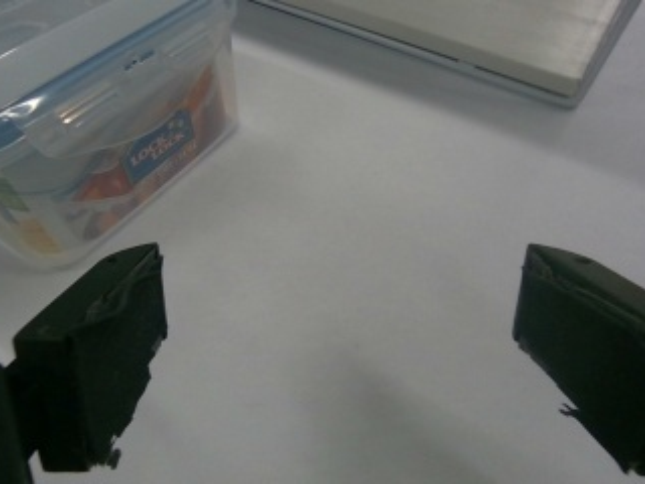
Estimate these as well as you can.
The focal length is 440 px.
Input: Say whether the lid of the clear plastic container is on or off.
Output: The lid is on the container.
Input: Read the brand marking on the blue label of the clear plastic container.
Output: Lock & Lock
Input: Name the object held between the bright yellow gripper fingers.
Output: The fingers are black, and they hold nothing.
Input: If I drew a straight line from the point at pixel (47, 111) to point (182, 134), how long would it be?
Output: 6.6 cm
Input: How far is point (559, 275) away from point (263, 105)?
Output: 18.3 cm
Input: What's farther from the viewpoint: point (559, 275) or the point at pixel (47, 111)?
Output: the point at pixel (47, 111)
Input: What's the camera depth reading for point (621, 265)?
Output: 17.9 cm
